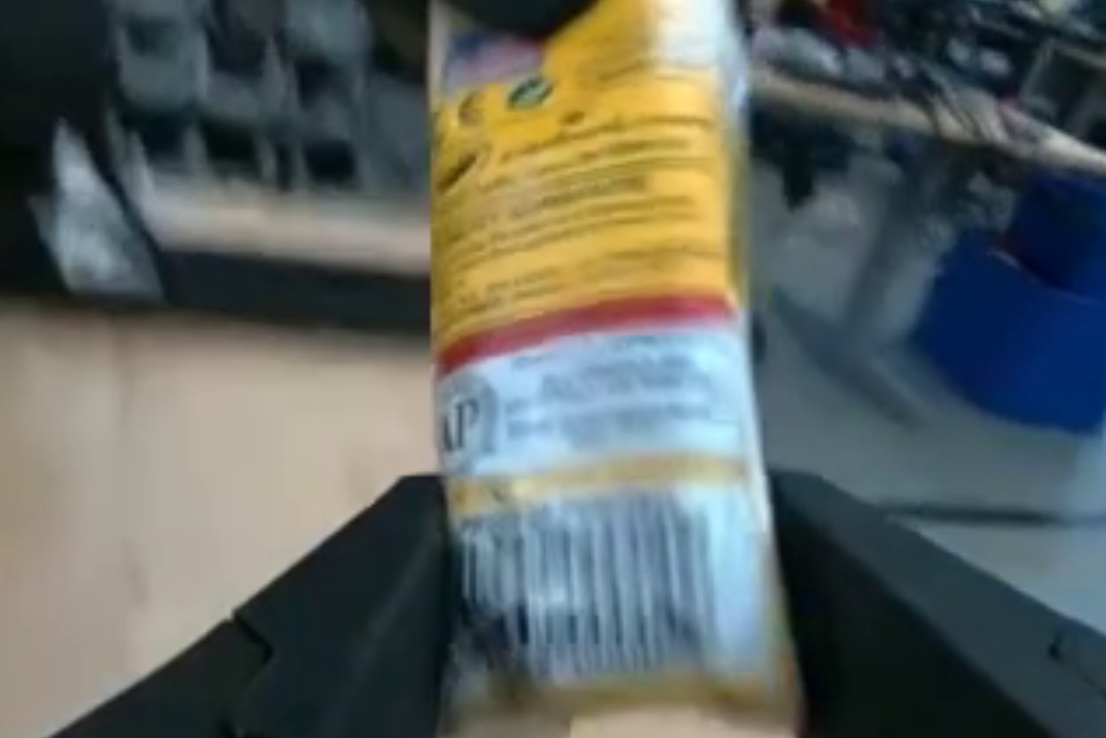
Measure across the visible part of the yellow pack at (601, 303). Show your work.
True size ≈ 6.1 cm
Edge pixels: (586, 14), (623, 702)
Size in the image = √((623 − 586)² + (702 − 14)²) = 689 px
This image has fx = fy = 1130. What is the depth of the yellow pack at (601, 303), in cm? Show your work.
Distance from the camera = focal length × true size ÷ size in the image = 1130 × 6.1 ÷ 689 = 10.0 cm
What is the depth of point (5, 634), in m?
0.324
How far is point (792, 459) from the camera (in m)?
2.261
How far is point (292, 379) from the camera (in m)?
0.483
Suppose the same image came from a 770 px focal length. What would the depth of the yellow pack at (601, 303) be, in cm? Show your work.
Distance from the camera = focal length × true size ÷ size in the image = 770 × 6.1 ÷ 689 = 6.8 cm
